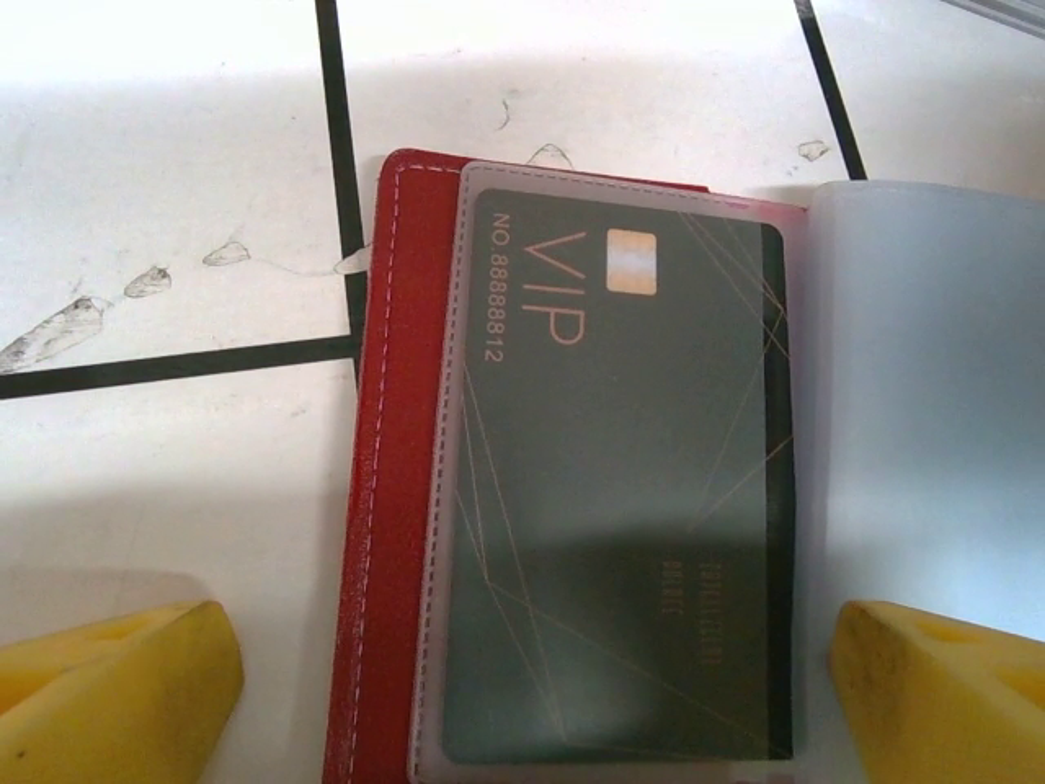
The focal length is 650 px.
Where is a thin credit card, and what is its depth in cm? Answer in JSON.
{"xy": [618, 507], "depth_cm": 9.7}
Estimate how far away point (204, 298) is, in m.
0.105
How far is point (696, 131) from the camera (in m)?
0.126
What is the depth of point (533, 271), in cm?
10.4
